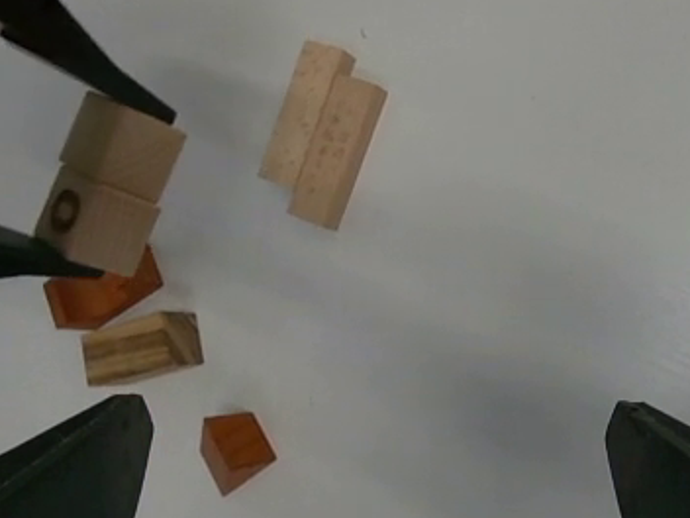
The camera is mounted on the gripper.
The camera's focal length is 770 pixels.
The fingertips would come level with the tan plank near 322,63 after a forward move of 268 mm.
The side offset from the fingertips to the tan plank near 322,63 works out to 27 mm left.
The reddish-brown wood block near 236,442 sits 250 mm from the gripper's fingertips.
